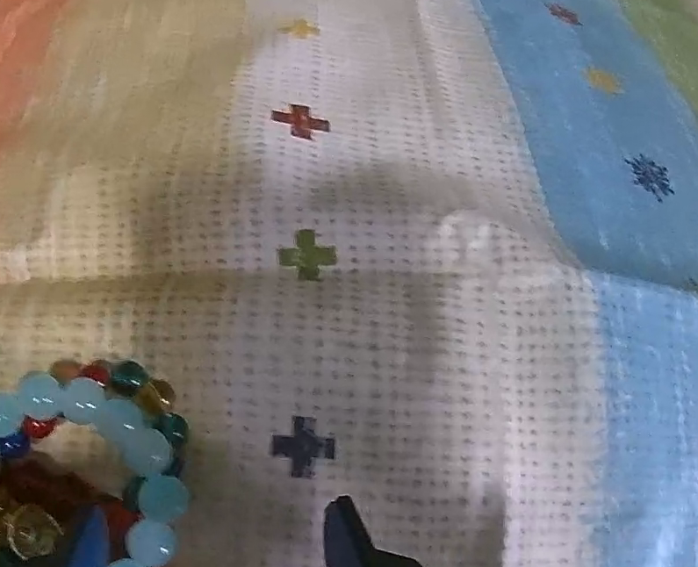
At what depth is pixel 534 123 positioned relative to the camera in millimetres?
198

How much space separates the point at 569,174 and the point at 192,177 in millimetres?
133

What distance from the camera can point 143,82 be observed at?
0.629 ft

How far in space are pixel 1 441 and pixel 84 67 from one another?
163 mm

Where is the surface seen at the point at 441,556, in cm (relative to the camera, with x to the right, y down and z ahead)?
(2.5, 6.5, 11.9)

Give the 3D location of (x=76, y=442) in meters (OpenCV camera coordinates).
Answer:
(-0.072, 0.041, 0.126)

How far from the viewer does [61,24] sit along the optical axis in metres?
0.216

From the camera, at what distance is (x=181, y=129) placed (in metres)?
0.178

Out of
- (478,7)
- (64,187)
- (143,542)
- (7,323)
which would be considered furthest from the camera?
(478,7)

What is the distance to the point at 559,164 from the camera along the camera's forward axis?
18.8 cm

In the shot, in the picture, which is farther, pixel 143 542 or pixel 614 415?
pixel 614 415

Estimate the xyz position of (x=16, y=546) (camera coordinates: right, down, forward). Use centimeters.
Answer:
(-8.3, 6.5, 10.5)

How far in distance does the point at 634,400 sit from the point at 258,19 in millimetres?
203

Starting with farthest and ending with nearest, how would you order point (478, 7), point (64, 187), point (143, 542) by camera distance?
point (478, 7) > point (64, 187) > point (143, 542)

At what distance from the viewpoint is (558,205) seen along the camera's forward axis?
178mm

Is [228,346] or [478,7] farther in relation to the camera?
[478,7]

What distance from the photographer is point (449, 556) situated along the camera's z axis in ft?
0.392

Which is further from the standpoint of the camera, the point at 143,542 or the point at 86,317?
the point at 86,317

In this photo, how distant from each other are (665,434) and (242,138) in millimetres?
164

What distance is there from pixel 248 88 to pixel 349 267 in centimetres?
8.6

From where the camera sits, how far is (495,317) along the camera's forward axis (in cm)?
14.9

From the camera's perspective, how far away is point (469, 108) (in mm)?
197

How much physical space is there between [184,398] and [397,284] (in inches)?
2.60
